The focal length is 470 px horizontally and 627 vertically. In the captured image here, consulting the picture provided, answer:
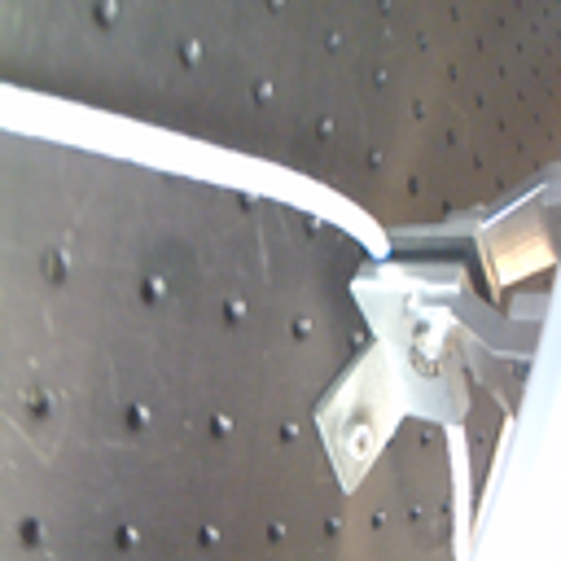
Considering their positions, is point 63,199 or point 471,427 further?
point 471,427

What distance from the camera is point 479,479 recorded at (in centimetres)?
20.5

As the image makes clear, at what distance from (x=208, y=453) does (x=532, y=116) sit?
0.23m

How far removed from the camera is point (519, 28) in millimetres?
233

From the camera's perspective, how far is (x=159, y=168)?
11.0cm

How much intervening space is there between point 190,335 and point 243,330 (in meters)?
0.02

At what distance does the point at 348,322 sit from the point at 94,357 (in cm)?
8.0

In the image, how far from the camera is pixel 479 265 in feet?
0.38

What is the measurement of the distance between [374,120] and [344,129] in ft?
0.05

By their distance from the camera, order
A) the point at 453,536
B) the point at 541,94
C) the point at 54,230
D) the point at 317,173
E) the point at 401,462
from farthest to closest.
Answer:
the point at 541,94 > the point at 453,536 > the point at 401,462 > the point at 317,173 > the point at 54,230

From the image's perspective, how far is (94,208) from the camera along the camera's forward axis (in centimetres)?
10.0

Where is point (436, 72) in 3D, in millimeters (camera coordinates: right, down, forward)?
(65, -66, 178)

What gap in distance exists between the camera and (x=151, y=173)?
0.11 meters

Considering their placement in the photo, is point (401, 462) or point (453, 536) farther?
point (453, 536)

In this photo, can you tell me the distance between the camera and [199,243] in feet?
0.38

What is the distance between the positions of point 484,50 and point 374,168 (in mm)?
102

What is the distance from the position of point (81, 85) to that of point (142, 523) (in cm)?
8.1

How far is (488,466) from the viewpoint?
0.21 meters

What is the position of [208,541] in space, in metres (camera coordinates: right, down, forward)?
(-0.019, 0.052, 0.119)

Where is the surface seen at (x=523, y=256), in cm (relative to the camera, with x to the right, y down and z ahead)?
(6.8, -0.6, 11.8)

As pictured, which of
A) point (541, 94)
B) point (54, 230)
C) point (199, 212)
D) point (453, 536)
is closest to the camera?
point (54, 230)

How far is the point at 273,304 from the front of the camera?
0.13 metres

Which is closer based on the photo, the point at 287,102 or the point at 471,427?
the point at 287,102
